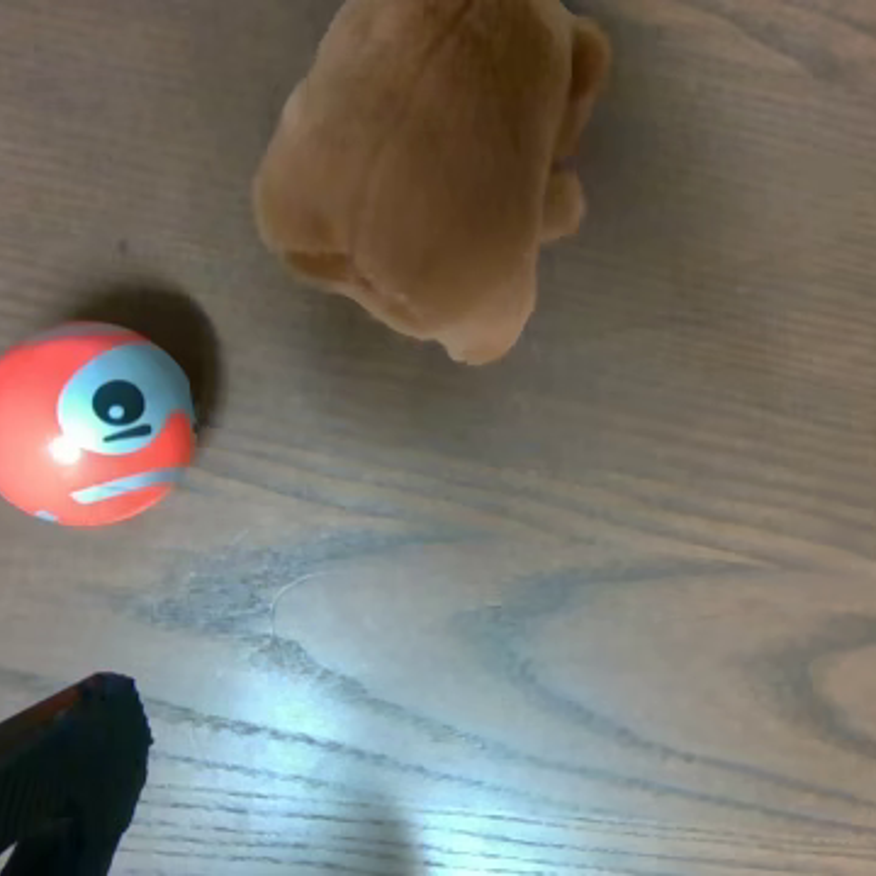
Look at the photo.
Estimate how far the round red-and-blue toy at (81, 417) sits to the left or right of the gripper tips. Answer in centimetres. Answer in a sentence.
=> Seen from the wrist camera, the round red-and-blue toy at (81, 417) is offset from the fingertips by 11.2 cm to the left.
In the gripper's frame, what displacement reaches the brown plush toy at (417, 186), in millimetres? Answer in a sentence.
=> Measured from the fingertips in the end effector's frame, the brown plush toy at (417, 186) lies 23 mm to the left, 42 mm up and 137 mm forward.
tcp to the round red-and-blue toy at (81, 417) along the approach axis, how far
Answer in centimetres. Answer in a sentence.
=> The round red-and-blue toy at (81, 417) lies ahead of the gripper tips, along the gripper axis, by 11.7 cm.
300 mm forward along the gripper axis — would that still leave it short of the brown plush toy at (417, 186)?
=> No
